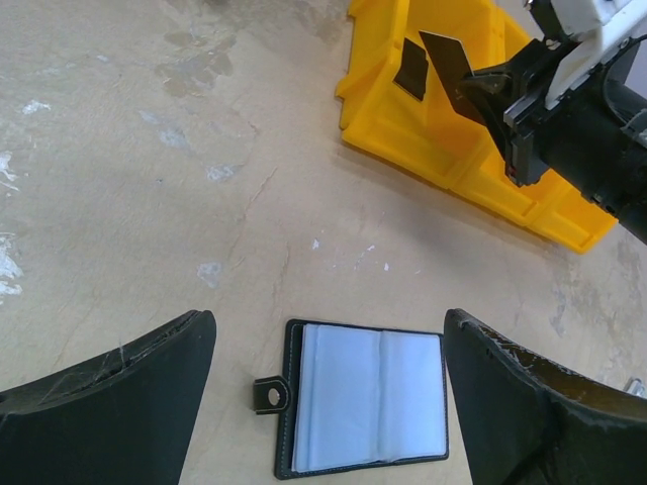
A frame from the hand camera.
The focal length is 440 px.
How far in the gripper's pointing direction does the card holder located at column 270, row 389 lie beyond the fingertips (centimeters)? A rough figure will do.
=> 3
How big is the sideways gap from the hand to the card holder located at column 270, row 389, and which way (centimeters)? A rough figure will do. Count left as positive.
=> 4
